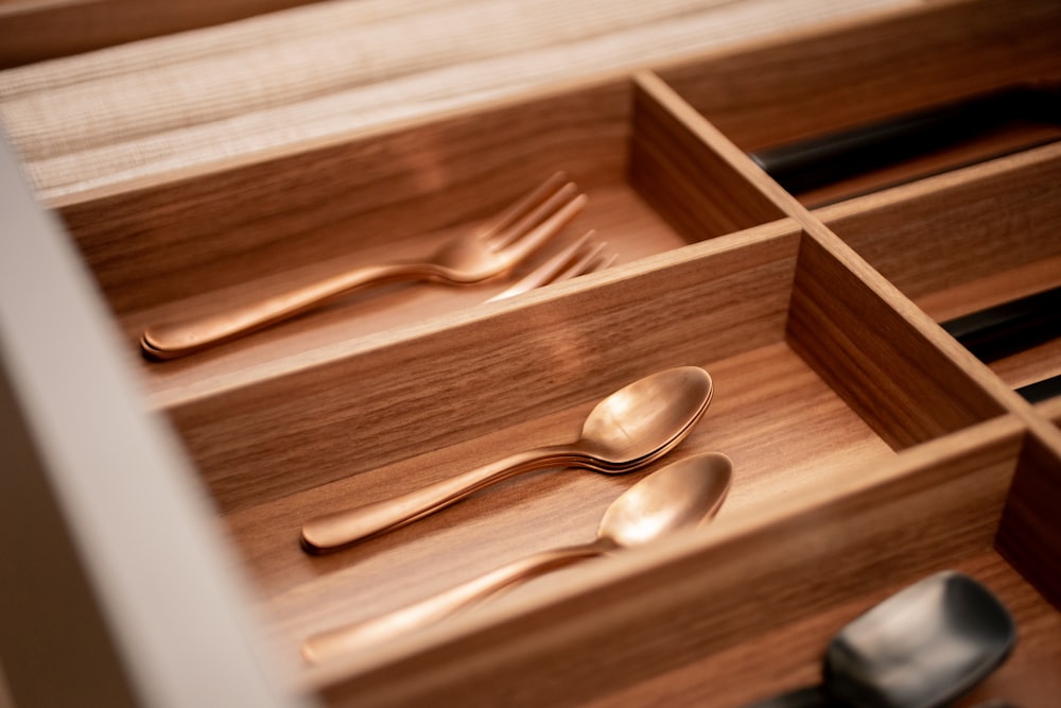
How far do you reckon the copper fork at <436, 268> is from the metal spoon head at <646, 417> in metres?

0.109m.

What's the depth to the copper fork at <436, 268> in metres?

0.569m.

